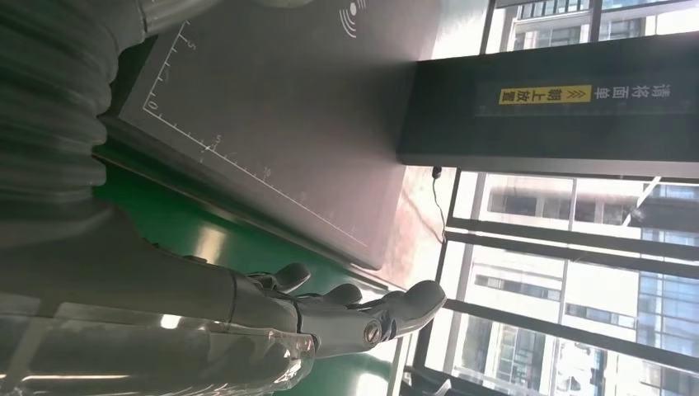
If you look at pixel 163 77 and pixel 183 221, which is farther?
pixel 183 221

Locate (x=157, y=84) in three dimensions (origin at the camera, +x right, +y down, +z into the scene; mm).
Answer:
(-108, -67, 200)

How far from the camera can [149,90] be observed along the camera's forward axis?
197mm

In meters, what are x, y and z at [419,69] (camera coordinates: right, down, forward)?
(0.102, -0.189, 0.502)

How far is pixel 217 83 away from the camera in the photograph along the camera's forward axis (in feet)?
0.763

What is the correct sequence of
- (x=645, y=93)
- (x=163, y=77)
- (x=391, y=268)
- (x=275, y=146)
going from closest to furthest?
(x=163, y=77) < (x=275, y=146) < (x=645, y=93) < (x=391, y=268)

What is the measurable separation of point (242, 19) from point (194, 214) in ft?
0.519

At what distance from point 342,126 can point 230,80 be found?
14.1cm

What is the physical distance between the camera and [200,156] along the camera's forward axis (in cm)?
22.7

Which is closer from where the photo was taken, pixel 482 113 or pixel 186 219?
pixel 186 219

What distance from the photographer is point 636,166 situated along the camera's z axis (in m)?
0.355

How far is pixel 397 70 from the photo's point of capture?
0.457 meters

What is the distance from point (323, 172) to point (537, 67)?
29.9 centimetres

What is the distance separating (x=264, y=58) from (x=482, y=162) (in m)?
0.292

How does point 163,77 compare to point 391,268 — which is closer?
point 163,77

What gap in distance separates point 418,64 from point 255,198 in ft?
1.144

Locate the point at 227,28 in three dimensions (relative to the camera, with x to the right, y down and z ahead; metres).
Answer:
(-0.080, -0.117, 0.235)

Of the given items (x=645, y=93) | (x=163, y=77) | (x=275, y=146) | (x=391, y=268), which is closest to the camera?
(x=163, y=77)

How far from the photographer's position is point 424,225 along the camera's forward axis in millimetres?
692

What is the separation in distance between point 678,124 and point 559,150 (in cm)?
10.2

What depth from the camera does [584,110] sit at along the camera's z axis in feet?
1.263

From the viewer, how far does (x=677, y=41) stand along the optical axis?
0.366m

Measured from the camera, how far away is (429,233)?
72.4cm
